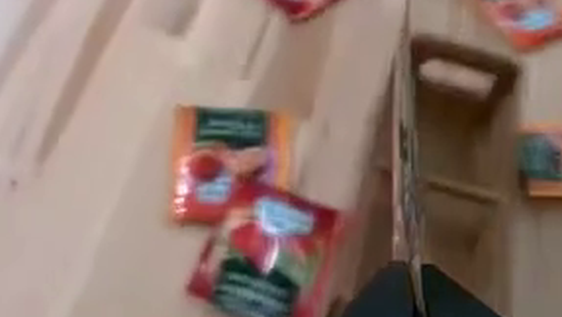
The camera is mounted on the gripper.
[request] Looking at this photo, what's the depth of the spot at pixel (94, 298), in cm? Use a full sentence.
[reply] From where the picture was taken, the spot at pixel (94, 298) is about 32.5 centimetres away.
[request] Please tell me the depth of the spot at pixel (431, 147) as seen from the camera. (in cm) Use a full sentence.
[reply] The spot at pixel (431, 147) appears at a camera distance of 37.9 centimetres.
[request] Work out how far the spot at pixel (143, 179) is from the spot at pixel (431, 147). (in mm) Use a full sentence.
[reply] The spot at pixel (143, 179) and the spot at pixel (431, 147) are 168 millimetres apart.
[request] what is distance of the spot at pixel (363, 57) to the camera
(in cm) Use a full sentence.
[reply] The distance from the camera to the spot at pixel (363, 57) is 42.8 centimetres.
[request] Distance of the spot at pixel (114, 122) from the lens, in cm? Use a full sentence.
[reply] Relative to the camera, the spot at pixel (114, 122) sits at a depth of 38.5 centimetres.
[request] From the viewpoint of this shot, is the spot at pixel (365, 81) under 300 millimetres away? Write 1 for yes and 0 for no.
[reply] 0
